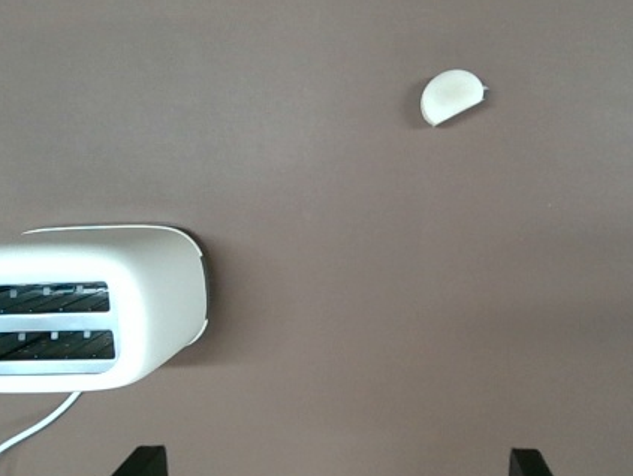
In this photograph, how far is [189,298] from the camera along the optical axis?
59.4 centimetres

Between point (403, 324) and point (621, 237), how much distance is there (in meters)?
0.250

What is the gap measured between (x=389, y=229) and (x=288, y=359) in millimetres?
185

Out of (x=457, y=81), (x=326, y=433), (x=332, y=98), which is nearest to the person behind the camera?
(x=457, y=81)

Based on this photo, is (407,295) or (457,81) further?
(407,295)

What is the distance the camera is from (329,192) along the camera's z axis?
24.48 inches

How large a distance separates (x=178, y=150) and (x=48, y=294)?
197 millimetres

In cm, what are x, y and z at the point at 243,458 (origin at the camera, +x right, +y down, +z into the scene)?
(-8.4, 25.6, 67.0)

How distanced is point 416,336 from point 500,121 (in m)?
0.244

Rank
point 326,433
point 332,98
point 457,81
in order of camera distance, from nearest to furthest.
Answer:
point 457,81 < point 332,98 < point 326,433

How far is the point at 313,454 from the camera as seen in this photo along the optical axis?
2.156ft

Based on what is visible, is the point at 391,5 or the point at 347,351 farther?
the point at 347,351

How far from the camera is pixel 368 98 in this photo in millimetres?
605

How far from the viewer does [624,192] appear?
22.74 inches

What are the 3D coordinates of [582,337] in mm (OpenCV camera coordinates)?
(289, 108, 600)

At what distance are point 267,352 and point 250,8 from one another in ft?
1.198

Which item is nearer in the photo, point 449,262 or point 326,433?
point 449,262

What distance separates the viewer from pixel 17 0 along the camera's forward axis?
64.6 centimetres

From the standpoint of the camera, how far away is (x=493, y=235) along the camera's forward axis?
0.602 meters

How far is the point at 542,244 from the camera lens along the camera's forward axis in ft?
1.954

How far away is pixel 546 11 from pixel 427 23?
0.120m

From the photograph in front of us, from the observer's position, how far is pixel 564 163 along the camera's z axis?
1.915 ft

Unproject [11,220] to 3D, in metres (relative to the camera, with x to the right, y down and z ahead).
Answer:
(-0.336, -0.018, 0.676)
